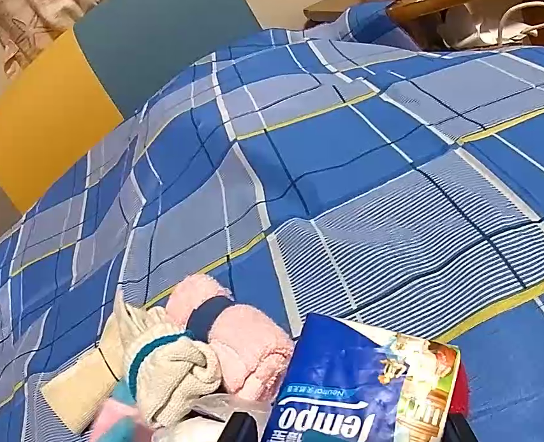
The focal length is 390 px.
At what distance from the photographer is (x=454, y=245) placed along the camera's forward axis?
0.230m

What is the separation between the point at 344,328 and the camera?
0.119 metres

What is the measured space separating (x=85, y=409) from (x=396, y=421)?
26.7cm

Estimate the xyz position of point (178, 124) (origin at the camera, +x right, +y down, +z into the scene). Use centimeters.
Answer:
(-13.4, -14.0, 53.7)

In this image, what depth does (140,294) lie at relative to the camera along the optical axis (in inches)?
14.56

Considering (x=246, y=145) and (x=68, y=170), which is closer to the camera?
(x=246, y=145)

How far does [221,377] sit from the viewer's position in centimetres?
20.1

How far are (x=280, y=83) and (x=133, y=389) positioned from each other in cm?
43.2

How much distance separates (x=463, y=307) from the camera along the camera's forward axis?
0.194 m

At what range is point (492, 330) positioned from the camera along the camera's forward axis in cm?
17.5

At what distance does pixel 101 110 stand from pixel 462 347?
0.932 meters

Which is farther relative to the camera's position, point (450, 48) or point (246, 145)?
point (450, 48)

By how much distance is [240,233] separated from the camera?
353mm

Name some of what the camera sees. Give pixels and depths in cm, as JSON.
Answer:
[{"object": "blue Tempo tissue pack", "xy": [349, 432], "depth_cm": 9.3}]

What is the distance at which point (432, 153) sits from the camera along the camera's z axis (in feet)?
1.018

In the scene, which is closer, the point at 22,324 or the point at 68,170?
the point at 22,324

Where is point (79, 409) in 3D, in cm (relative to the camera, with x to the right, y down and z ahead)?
(-16.1, 13.5, 26.0)

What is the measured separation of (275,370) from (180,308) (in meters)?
0.098
